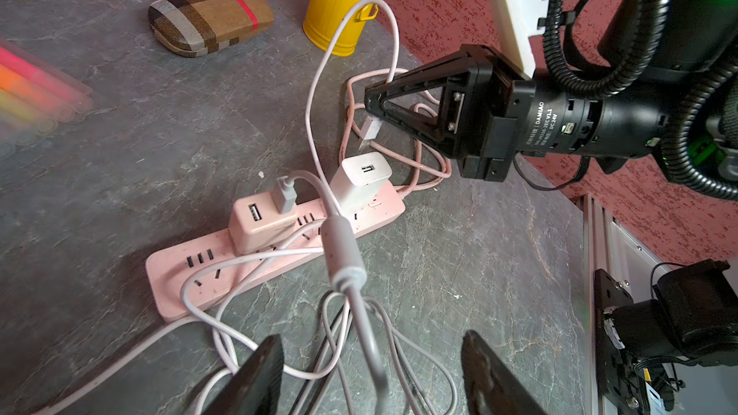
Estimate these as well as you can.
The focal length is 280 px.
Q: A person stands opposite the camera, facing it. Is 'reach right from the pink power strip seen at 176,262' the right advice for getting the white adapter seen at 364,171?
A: No.
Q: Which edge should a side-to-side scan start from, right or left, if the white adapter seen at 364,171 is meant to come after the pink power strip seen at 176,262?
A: Left.
